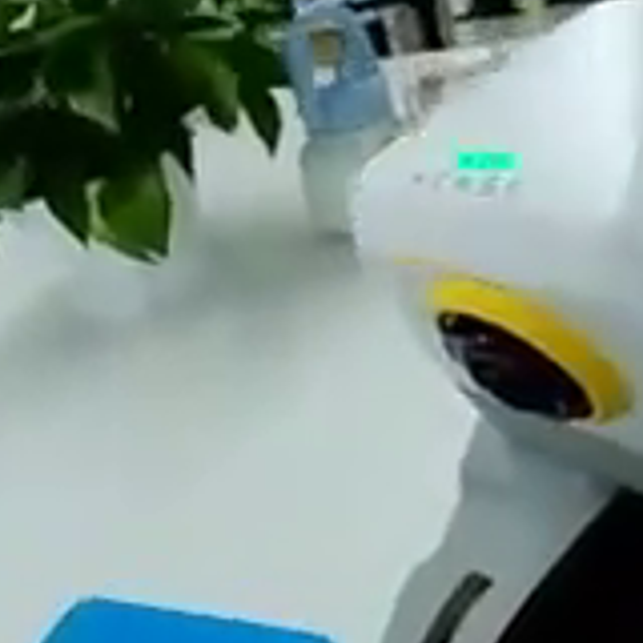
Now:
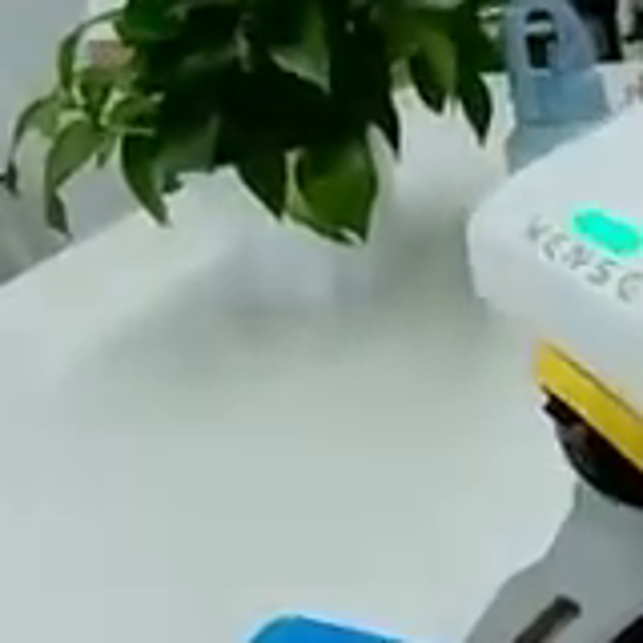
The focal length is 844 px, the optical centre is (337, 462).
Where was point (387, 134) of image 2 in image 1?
[180, 158]
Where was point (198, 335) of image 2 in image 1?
[30, 356]
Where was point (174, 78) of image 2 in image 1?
out of view
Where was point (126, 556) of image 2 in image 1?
out of view
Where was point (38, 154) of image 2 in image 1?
out of view
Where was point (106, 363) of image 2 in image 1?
out of view
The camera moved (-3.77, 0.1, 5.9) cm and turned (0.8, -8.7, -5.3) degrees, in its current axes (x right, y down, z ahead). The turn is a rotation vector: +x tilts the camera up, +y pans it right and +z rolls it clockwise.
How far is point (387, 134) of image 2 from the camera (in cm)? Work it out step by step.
Same point in image 1: (180, 158)
Lens distortion: too large to triangulate
Depth by eye ≈ 56.3 cm
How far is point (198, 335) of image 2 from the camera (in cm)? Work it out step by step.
Same point in image 1: (30, 356)
Lens distortion: too large to triangulate
Depth by eye ≈ 67.1 cm
